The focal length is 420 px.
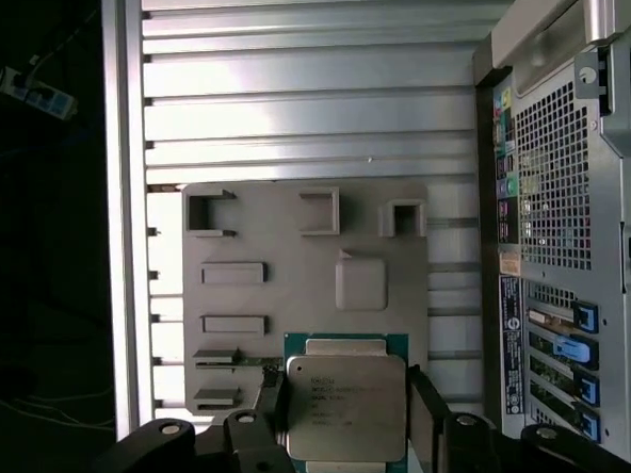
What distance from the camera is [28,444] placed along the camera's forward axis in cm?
124.8

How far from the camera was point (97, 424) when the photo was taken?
1230 millimetres

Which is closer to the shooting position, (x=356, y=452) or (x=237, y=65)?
(x=356, y=452)

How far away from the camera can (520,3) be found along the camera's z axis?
27.2cm

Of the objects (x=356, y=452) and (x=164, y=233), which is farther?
(x=164, y=233)

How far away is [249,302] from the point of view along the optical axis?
375 mm

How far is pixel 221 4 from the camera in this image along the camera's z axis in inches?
15.06

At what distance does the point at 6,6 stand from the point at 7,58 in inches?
5.77

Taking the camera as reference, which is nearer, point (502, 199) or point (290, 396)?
point (290, 396)

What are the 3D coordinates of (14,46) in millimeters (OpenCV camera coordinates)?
(-869, -549, 1208)

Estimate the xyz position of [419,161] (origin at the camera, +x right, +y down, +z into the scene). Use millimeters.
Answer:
(93, -67, 377)

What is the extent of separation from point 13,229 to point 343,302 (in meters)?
1.32

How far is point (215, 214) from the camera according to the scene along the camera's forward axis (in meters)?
0.38

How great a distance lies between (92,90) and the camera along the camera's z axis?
47.40 inches

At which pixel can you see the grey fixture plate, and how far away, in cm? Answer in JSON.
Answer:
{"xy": [296, 283], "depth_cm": 37.4}

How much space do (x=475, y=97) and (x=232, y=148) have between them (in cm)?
21.6

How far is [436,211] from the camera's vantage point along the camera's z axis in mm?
377

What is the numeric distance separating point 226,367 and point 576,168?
295 millimetres
